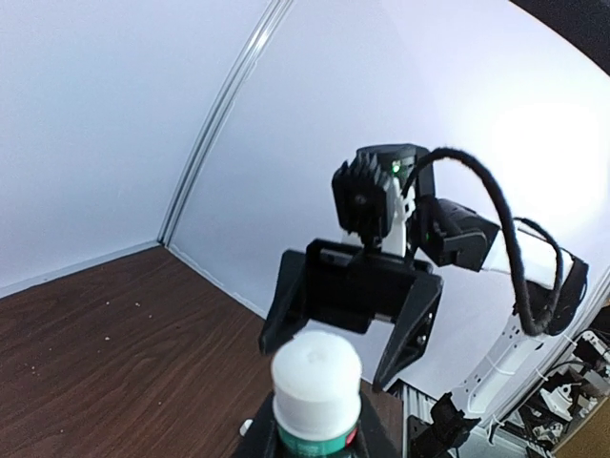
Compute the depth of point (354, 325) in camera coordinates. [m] 0.255m
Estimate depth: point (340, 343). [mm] 64mm
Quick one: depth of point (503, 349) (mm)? 435mm
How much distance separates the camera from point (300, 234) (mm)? 730mm
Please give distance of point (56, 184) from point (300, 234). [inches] 20.3in
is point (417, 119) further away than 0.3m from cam yes
